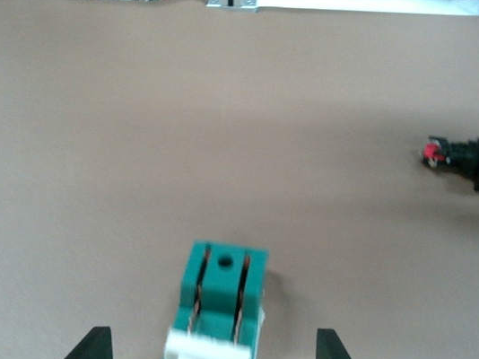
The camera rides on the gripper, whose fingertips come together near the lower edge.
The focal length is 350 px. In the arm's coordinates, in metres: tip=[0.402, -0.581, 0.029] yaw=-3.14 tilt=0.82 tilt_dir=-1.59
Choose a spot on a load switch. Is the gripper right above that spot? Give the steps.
Load switch: pixel (216, 348)
Going straight down, the gripper lands at: (214, 348)
Gap right in the picture ≈ 0.001 m
Gap up in the picture ≈ -0.003 m
Picture right, in the arm's axes = (cos(yaw), sin(yaw)) = (cos(-3.14), sin(-3.14)) = (-1.000, -0.002)
Picture up, in the arm's axes = (-sin(yaw), cos(yaw)) = (0.002, -1.000)
Move = gap right × picture right + gap up × picture up = 0.001 × (-1.000, -0.002) + (-0.003) × (0.002, -1.000) = (-0.001, 0.003) m
Goal = tip + move = (0.402, -0.581) + (-0.001, 0.003) = (0.401, -0.578) m
Length of the move = √((-0.001)² + 0.003²) = 0.003 m
Lined up (within 0.02 m)? 0.003 < 0.02, so yes
